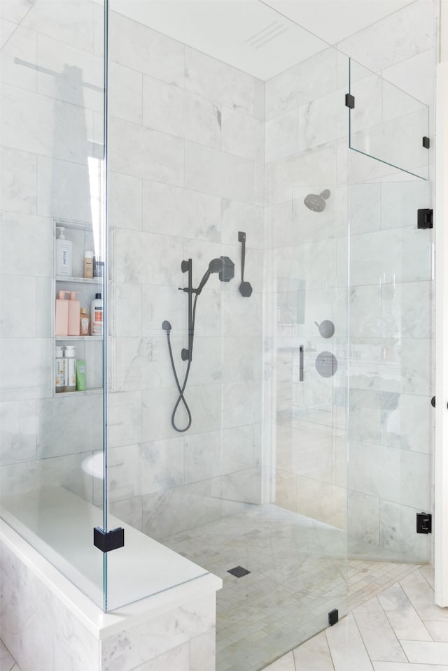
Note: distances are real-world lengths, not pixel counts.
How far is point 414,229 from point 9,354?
6.18 ft

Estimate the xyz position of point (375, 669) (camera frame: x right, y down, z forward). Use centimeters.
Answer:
(51, 112, 168)

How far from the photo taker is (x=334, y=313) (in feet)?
6.12

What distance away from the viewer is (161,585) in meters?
1.38

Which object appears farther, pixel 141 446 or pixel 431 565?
pixel 431 565

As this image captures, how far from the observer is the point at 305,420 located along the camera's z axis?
179 cm

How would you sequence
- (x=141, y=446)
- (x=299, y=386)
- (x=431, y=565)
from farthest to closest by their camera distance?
1. (x=431, y=565)
2. (x=299, y=386)
3. (x=141, y=446)

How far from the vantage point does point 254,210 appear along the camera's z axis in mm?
1582

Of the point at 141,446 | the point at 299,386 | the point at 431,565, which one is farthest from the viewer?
the point at 431,565

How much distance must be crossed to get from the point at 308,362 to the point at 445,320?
0.70 m

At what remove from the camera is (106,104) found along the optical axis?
1.29m

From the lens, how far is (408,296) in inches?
95.9

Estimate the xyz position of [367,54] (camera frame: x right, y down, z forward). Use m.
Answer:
(0.74, -1.45, 2.60)

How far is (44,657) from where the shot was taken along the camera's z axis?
1.53 metres

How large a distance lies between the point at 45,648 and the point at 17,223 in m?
1.38

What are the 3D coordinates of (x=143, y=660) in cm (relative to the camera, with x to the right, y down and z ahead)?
(-21, 83, 129)

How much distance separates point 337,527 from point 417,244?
1.37 m

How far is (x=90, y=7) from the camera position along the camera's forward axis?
1384mm

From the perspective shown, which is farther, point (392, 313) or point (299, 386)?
point (392, 313)

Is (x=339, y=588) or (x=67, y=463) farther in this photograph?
(x=339, y=588)

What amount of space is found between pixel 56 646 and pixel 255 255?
1292 mm

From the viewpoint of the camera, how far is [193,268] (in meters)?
1.48

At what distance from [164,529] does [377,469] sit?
1359mm
